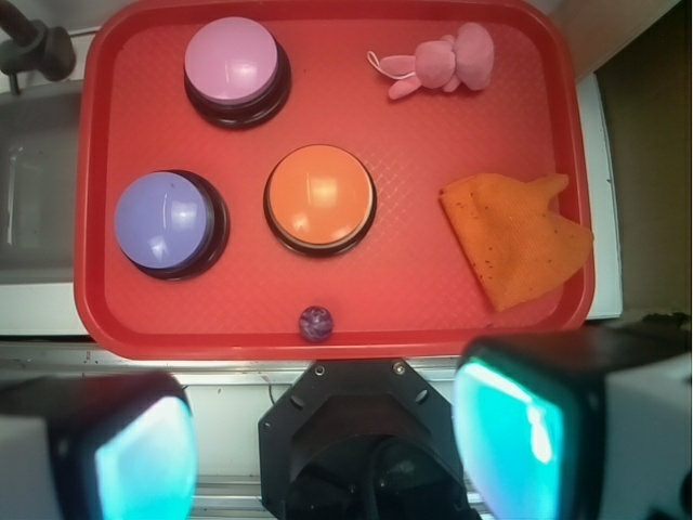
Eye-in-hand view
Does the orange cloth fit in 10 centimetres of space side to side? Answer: Yes.
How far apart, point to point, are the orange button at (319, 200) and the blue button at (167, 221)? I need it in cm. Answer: 10.9 centimetres.
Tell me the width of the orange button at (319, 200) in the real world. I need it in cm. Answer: 7.7 centimetres.
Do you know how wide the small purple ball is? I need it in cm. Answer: 2.5 centimetres.
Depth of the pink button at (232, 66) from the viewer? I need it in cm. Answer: 25.9 centimetres.
